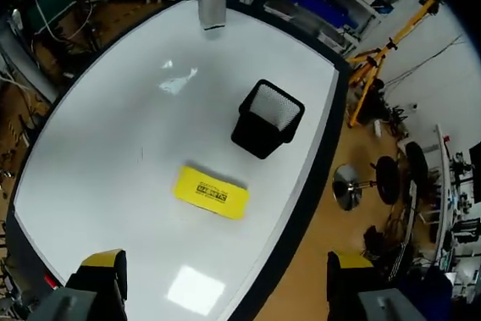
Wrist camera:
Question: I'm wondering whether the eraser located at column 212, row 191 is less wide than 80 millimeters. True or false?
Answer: true

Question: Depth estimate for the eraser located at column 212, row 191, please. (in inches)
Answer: around 10 inches

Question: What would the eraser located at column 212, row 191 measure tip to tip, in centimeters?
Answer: around 11 centimeters

